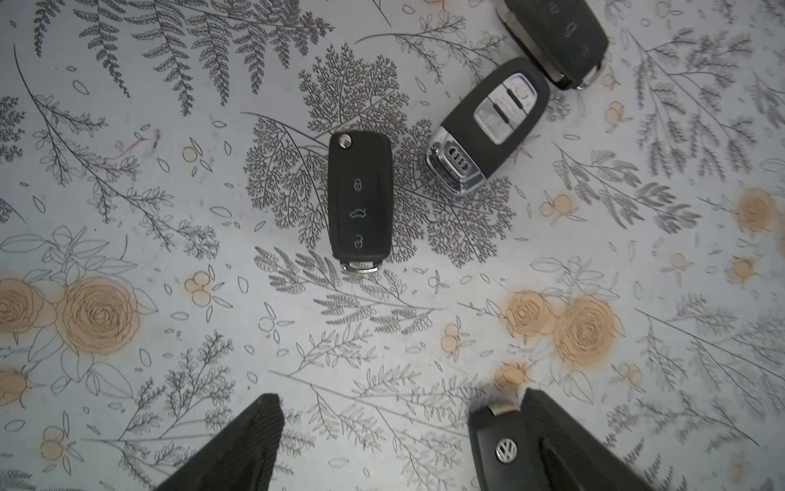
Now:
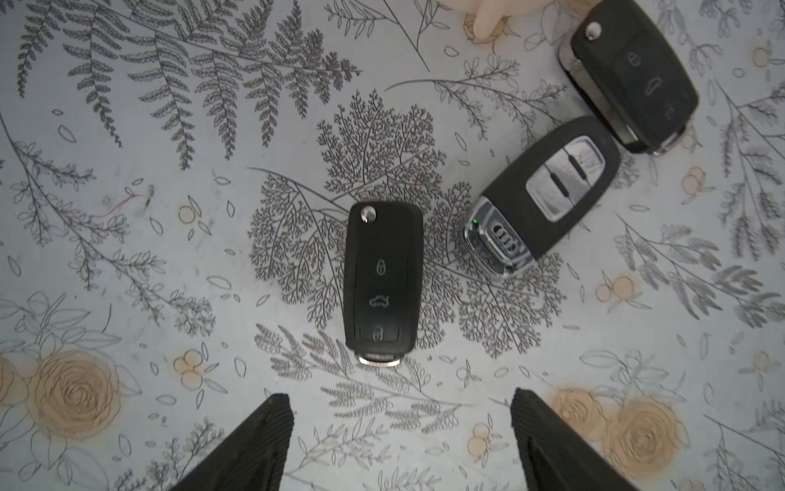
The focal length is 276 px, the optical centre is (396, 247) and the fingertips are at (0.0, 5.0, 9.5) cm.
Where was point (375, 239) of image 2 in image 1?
[351, 161]
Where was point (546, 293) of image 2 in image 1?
[499, 211]
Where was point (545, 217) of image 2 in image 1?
[491, 141]
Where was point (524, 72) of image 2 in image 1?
[470, 25]
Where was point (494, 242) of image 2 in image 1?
[451, 163]
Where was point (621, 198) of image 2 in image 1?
[556, 129]
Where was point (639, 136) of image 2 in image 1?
[563, 72]
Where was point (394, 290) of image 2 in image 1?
[370, 203]
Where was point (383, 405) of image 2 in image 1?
[368, 312]
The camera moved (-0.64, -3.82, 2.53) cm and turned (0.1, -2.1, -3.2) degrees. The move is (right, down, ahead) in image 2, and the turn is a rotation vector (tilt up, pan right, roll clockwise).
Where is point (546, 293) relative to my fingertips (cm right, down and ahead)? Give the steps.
Match in image 1: (499, 211)
Lens distortion: small, but non-square pixels can throw off triangulation
Depth ≈ 13.9 cm
Right of the camera = (x - centre x) · depth / focal length = (546 - 396) · 13.9 / 276 = 7.6 cm
Down from the camera = (y - centre y) · depth / focal length = (293 - 247) · 13.9 / 276 = 2.3 cm
Offset = (right, down, depth) - fingertips = (7.6, 2.3, 13.9) - (0.0, 5.0, 9.5) = (7.6, -2.7, 4.4) cm
Between the fingers? no
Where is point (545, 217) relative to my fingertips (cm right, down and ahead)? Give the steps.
Match in image 1: (491, 141)
Lens distortion: small, but non-square pixels can throw off triangulation
Depth ≈ 12.3 cm
Right of the camera = (x - centre x) · depth / focal length = (545 - 396) · 12.3 / 276 = 6.6 cm
Down from the camera = (y - centre y) · depth / focal length = (217 - 247) · 12.3 / 276 = -1.3 cm
Offset = (right, down, depth) - fingertips = (6.6, -1.3, 12.3) - (0.0, 5.0, 9.5) = (6.6, -6.3, 2.8) cm
Between the fingers? no
